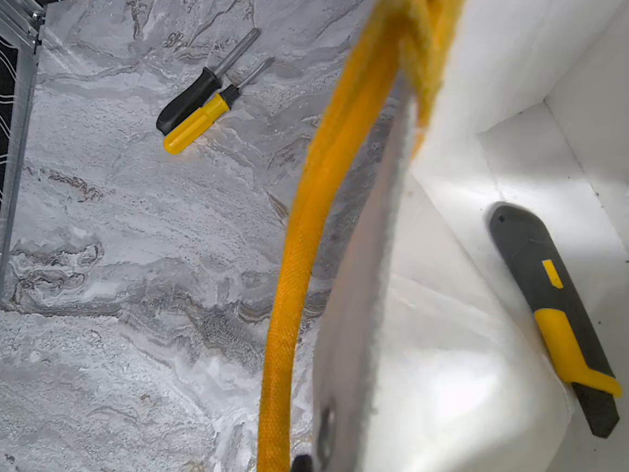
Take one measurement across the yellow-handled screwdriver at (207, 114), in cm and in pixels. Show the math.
Actual span ≈ 14.0 cm
Edges: (166, 149), (273, 58)
Span in the image = √((273 - 166)² + (149 - 58)²) = 140 px
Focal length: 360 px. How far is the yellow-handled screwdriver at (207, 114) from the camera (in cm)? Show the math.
Distance = focal length · actual span / span in the image = 360 · 14.0 / 140 = 36.0 cm
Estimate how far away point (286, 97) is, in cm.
36.6
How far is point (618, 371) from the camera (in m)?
0.263
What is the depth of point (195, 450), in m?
0.302
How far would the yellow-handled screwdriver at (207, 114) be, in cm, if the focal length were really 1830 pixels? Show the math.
Distance = focal length · actual span / span in the image = 1830 · 14.0 / 140 = 183.0 cm
